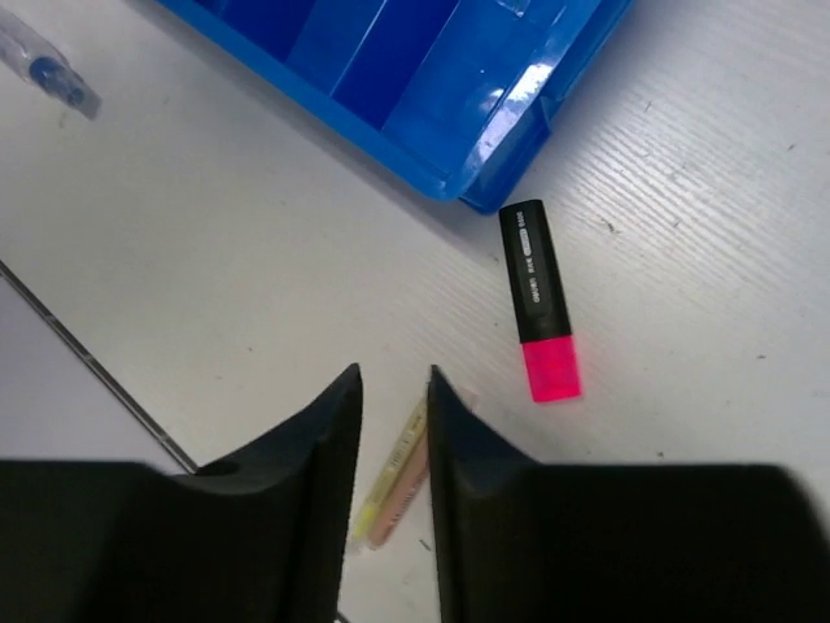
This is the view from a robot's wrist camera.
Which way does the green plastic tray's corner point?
The plastic tray is blue, not green, and its nearest corner points toward the bottom of the photo.
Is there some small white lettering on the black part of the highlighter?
Yes, there is small white lettering on its black part.
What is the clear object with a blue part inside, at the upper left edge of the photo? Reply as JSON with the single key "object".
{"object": "a clear plastic pen-like item, partly out of view"}
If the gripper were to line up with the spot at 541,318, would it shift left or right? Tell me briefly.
Pretty sure it's right.
